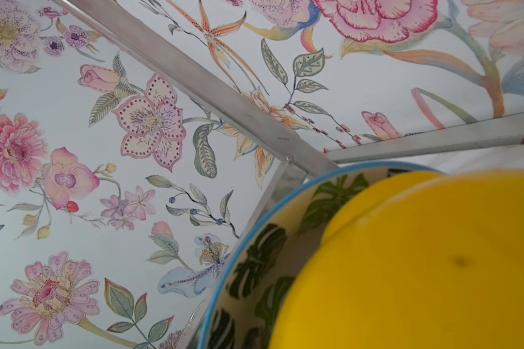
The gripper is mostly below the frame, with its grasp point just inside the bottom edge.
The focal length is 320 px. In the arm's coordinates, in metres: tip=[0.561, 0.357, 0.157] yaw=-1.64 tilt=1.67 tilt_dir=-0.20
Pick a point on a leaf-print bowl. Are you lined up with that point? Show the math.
Leaf-print bowl: at (277, 247)
Going straight down, the gripper lands at: (269, 346)
Error right in the picture ≈ 0.017 m
Error up in the picture ≈ 0.018 m
Picture right, in the arm's axes = (cos(yaw), sin(yaw)) = (cos(-1.64), sin(-1.64)) = (-0.069, -0.998)
Picture up, in the arm's axes = (-sin(yaw), cos(yaw)) = (0.998, -0.069)
Move = error right · picture right + error up · picture up = 0.017 · (-0.069, -0.998) + 0.018 · (0.998, -0.069) = (0.017, -0.018) m
New position = tip + move = (0.561, 0.357) + (0.017, -0.018) = (0.578, 0.339) m
Distance to move = √(0.017² + (-0.018)²) = 0.025 m
Lined up (within 0.02 m)? 0.025 ≥ 0.02, so no
